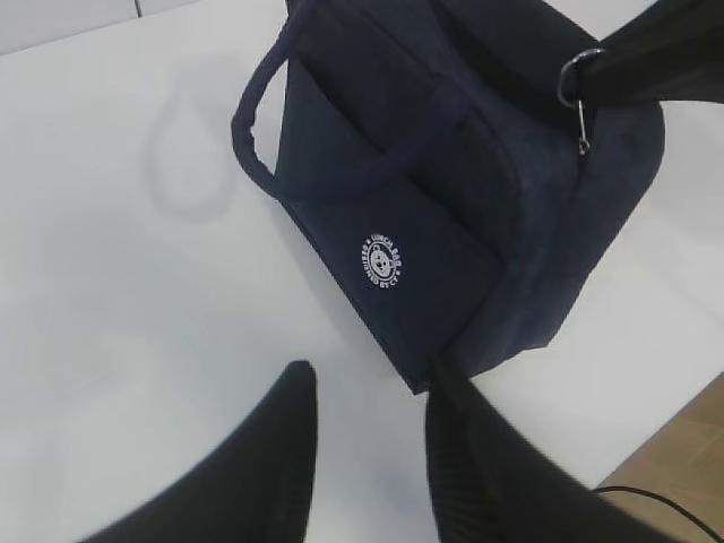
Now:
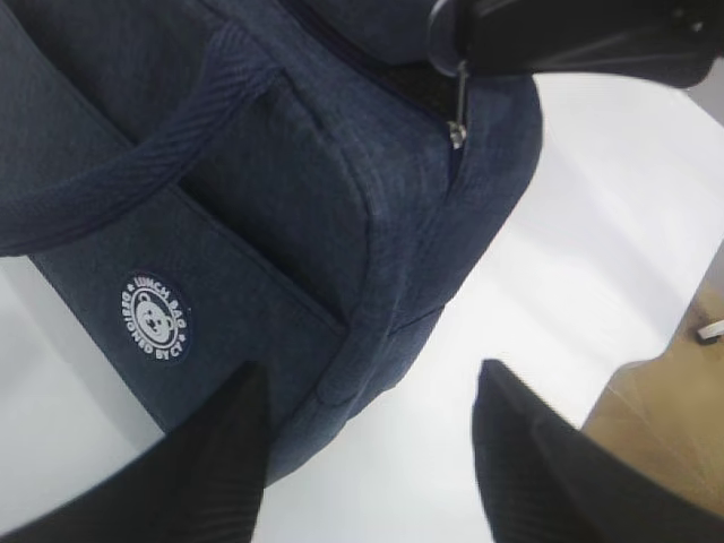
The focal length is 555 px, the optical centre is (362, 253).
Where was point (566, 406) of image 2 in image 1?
[687, 367]
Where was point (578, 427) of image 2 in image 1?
[697, 384]
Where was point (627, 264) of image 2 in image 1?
out of view
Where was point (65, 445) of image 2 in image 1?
[309, 336]
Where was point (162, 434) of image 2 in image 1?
[365, 339]
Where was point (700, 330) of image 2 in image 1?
out of view
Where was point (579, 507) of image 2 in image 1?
on the gripper
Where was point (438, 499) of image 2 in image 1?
[561, 415]
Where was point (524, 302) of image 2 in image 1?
[656, 281]
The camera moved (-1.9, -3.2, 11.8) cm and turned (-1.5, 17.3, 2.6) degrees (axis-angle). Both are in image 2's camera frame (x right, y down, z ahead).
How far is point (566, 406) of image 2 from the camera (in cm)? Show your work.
Match in image 1: (687, 367)
Lens distortion: small
Corrected for the turn = (687, 367) rotated by (1.5, -17.3, -2.6) degrees = (494, 330)
Disparity in y = 330 - 406 = -76 px
Pixels from centre = 330 - 253 = 77 px
Depth = (focal length * move down - pixels from centre * move ahead) / disparity = (555 * (-3.2) - 77 * 11.8) / (-76) = (-1776 - 908.6) / (-76) = -2684.6 / (-76) = 35.3 cm
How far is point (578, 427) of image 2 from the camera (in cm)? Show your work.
Match in image 1: (697, 384)
Lens distortion: small
Corrected for the turn = (697, 384) rotated by (1.5, -17.3, -2.6) degrees = (502, 344)
Disparity in y = 344 - 427 = -83 px
Pixels from centre = 344 - 253 = 91 px
Depth = (focal length * move down - pixels from centre * move ahead) / disparity = (555 * (-3.2) - 91 * 11.8) / (-83) = (-1776 - 1073.8) / (-83) = -2849.8 / (-83) = 34.3 cm
